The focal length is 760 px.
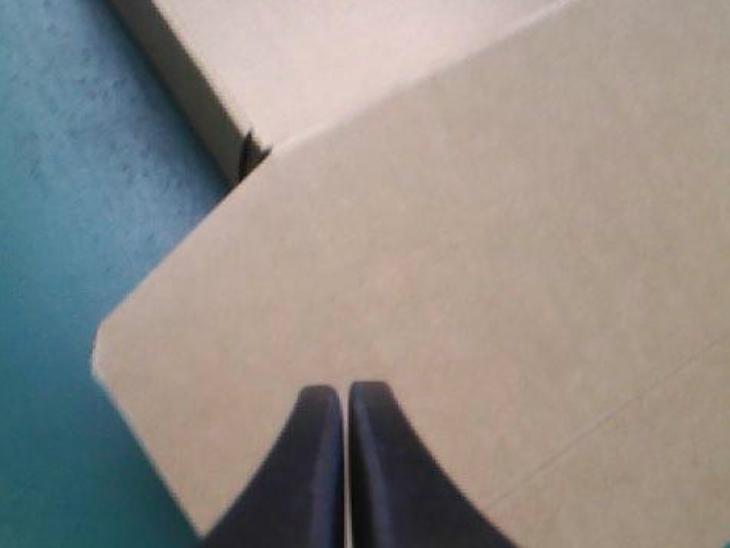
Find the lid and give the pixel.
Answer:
(499, 218)

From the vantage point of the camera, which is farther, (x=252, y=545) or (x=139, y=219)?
(x=139, y=219)

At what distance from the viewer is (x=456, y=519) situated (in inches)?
3.15

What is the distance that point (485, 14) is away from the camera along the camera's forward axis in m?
0.430

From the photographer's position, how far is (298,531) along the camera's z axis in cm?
7.8

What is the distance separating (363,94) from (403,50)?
0.118 ft

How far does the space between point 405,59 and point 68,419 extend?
0.252 meters

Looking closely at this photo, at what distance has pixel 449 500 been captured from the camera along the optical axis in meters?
0.084

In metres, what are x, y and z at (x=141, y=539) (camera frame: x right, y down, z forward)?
(-0.102, 0.121, 0.352)

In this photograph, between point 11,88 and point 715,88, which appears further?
point 11,88

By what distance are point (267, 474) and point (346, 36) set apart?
35.5cm

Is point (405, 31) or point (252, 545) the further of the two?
point (405, 31)

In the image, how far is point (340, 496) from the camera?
9.9 centimetres

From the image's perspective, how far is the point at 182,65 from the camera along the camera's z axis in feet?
1.056

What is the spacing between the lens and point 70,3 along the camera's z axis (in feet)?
1.252

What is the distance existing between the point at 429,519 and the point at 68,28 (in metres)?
0.370

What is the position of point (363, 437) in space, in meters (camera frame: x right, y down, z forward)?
(0.000, 0.021, 0.099)

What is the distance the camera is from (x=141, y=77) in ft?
1.260
